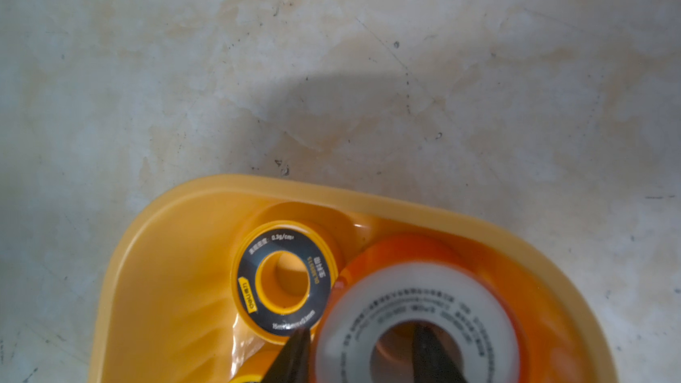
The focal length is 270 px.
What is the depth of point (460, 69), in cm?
14.0
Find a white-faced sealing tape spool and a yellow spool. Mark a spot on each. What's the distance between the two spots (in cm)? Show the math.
White-faced sealing tape spool: at (411, 291), depth ≈ 8.6 cm
Yellow spool: at (287, 263), depth ≈ 14.3 cm
Difference across the image ≈ 5.3 cm
Depth difference = 14.3 - 8.6 = 5.7 cm
Straight-line distance = √(difference across the image² + depth difference²) = √(5.3² + 5.7²) = 7.8 cm
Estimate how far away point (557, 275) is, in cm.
7.1
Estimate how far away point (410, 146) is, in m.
0.144
